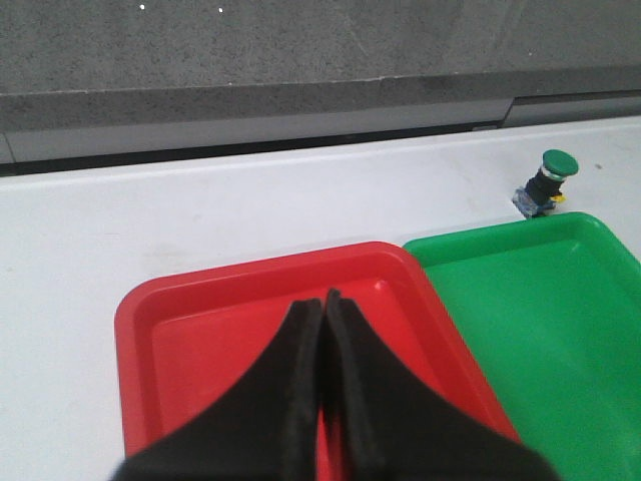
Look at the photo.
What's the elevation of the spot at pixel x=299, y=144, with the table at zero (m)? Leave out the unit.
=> 0.000
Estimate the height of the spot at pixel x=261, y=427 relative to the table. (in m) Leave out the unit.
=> 0.310
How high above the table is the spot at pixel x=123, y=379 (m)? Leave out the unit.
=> 0.031
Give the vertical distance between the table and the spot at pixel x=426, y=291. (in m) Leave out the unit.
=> 0.032
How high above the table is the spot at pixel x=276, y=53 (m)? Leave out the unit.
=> 0.097
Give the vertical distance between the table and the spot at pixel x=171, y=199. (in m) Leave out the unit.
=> 0.000
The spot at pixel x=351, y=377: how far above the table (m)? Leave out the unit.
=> 0.302
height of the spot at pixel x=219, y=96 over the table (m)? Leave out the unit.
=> 0.085
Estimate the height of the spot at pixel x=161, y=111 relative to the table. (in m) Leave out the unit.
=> 0.071
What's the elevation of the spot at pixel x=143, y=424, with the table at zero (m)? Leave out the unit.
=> 0.031
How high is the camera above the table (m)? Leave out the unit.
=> 0.377
